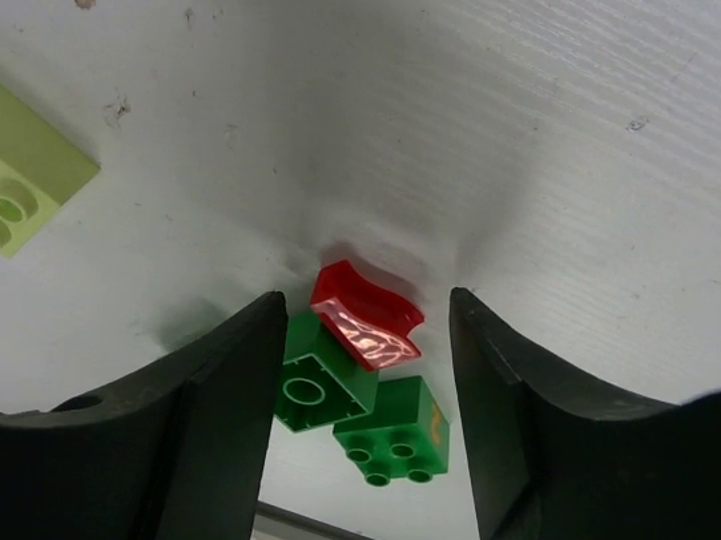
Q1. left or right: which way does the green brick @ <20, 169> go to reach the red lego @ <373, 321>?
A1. right

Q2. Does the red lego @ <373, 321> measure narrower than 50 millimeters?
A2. Yes

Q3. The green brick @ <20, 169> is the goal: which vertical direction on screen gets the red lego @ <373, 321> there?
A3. up

